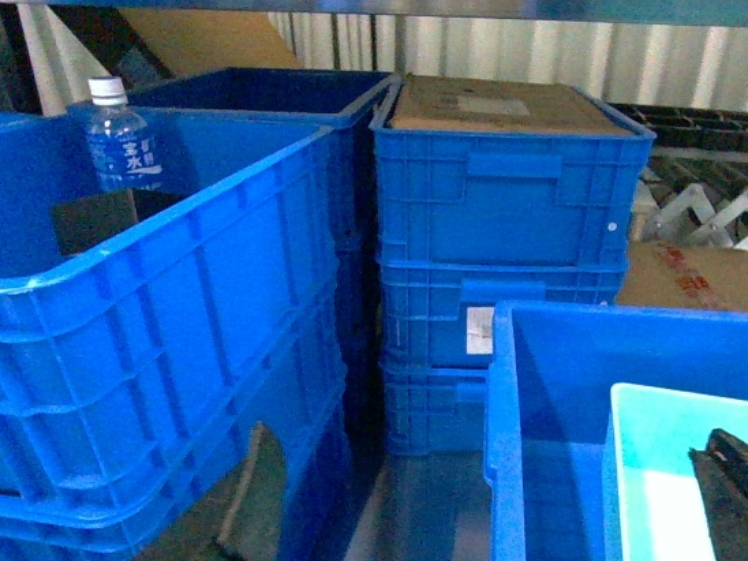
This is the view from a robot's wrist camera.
1. Does the big crate seen at (148, 320) lie closer than 15 centimeters to the tips of the claw?
A) No
B) Yes
A
